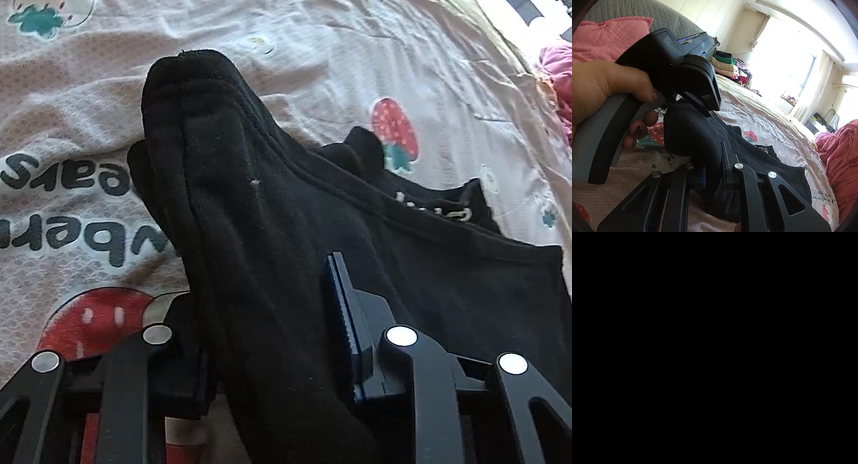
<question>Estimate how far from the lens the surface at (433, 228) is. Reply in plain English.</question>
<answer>The surface at (433, 228) sits about 24.4 centimetres away.</answer>
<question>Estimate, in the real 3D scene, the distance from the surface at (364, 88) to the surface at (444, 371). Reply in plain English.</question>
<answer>About 28.2 centimetres, straight-line.</answer>
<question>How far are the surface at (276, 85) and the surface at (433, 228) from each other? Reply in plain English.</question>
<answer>About 14.4 centimetres apart.</answer>
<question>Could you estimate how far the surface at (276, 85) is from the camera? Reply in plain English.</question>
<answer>The camera is 23.4 centimetres from the surface at (276, 85).</answer>
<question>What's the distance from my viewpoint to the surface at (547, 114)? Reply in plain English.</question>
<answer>I'd estimate 61.3 centimetres.</answer>
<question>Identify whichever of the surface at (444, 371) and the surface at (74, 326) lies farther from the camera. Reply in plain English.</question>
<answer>the surface at (74, 326)</answer>
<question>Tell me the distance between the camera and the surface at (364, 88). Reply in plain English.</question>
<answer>Roughly 30.4 centimetres from the viewpoint.</answer>
